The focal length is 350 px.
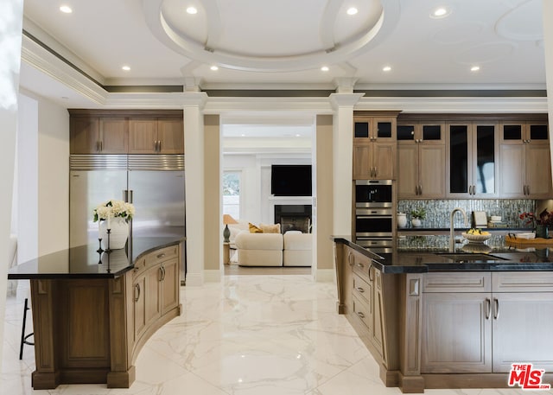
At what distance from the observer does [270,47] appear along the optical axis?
13.9 feet

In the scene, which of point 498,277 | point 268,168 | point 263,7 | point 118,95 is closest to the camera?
point 498,277

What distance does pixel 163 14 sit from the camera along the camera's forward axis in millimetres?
3455

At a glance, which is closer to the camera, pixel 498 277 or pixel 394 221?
pixel 498 277

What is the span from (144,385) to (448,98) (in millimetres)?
5330

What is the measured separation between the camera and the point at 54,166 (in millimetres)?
4906

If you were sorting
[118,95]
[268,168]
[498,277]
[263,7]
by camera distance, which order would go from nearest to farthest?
[498,277]
[263,7]
[118,95]
[268,168]

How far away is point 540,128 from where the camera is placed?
5.49 meters

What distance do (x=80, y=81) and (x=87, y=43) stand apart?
1.82 ft

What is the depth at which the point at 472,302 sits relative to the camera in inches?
92.6

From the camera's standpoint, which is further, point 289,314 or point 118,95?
point 118,95

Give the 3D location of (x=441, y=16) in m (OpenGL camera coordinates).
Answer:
(1.59, 1.75, -3.35)

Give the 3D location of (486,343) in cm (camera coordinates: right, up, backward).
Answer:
(143, -99, -236)

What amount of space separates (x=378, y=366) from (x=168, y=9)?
3.73 meters

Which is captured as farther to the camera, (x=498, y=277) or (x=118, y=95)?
(x=118, y=95)

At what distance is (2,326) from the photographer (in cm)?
74

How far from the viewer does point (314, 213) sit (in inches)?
219

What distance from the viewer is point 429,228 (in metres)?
5.48

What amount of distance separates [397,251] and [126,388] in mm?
2218

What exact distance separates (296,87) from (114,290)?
3.98m

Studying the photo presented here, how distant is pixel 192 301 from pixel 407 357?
114 inches

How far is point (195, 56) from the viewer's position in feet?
13.9

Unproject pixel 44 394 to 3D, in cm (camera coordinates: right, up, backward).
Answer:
(-155, -131, -231)
